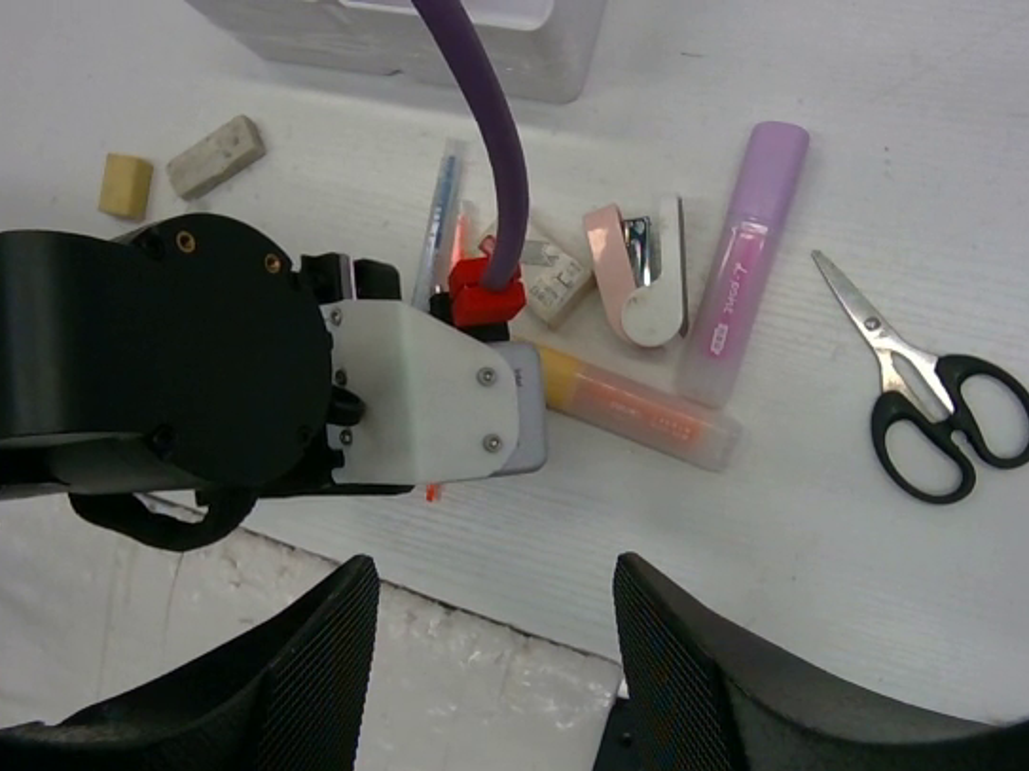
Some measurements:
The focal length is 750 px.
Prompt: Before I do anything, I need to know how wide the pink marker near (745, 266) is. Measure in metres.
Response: 0.024 metres

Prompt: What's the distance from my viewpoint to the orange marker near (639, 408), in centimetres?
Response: 32.1 centimetres

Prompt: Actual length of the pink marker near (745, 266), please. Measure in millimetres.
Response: 118 millimetres

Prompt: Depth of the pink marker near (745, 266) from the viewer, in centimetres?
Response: 30.6 centimetres

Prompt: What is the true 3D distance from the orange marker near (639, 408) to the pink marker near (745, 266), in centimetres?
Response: 7.2 centimetres

